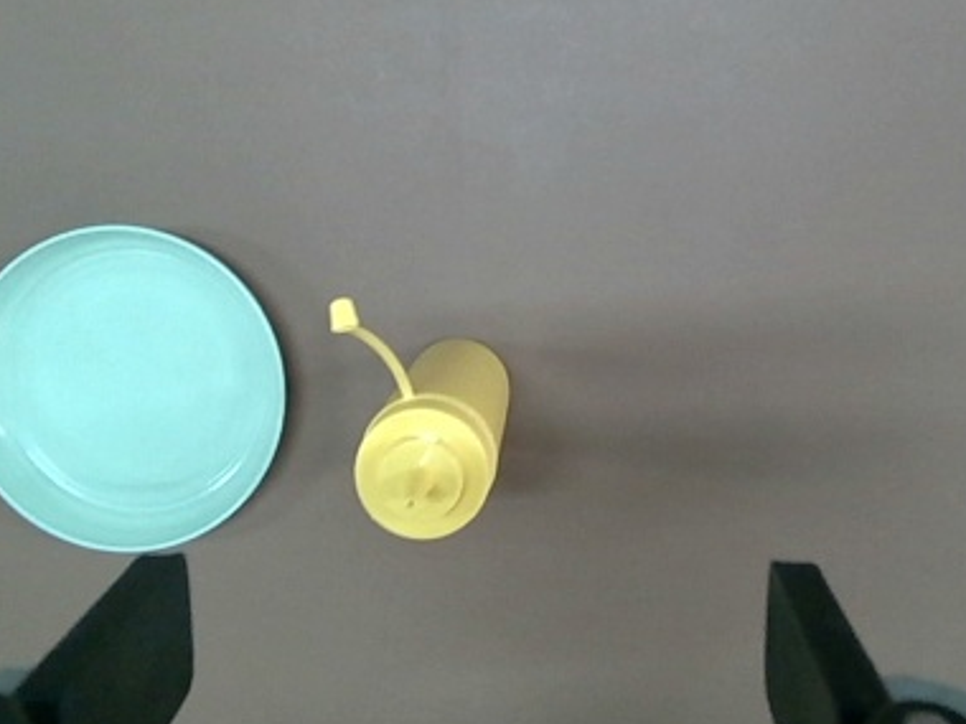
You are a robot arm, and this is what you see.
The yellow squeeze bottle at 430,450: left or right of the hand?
left
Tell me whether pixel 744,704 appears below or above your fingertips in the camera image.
below
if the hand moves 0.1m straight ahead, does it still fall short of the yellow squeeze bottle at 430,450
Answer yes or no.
yes
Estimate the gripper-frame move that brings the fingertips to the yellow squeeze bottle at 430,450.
left 0.041m, down 0.070m, forward 0.265m
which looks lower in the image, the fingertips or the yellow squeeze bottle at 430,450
the fingertips
